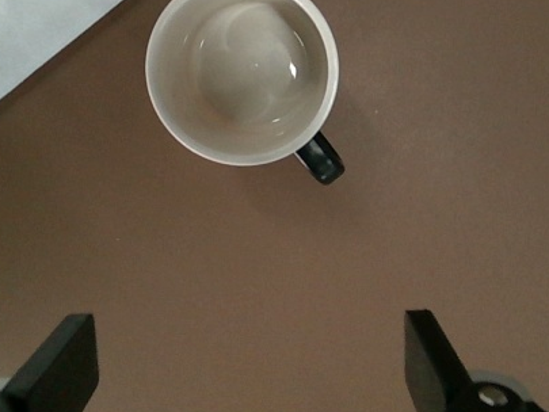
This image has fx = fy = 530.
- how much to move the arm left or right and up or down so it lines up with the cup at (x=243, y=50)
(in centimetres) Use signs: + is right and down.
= -1.5, -8.9
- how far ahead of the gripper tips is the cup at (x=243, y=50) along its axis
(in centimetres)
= 18.6
